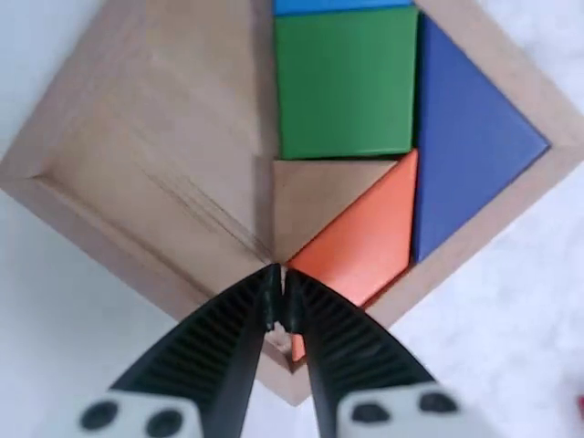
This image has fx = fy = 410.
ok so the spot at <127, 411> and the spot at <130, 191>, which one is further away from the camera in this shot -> the spot at <130, 191>
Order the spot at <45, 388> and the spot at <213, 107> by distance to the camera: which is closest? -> the spot at <213, 107>
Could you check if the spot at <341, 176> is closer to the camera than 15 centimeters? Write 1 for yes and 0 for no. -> 1
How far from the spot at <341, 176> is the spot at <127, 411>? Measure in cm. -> 7.3 centimeters
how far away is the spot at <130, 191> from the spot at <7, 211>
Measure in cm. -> 3.9 centimeters
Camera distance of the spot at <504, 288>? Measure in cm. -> 12.7 centimeters
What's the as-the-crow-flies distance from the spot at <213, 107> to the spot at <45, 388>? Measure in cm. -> 11.4 centimeters
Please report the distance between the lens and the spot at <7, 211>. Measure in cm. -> 12.2 centimeters
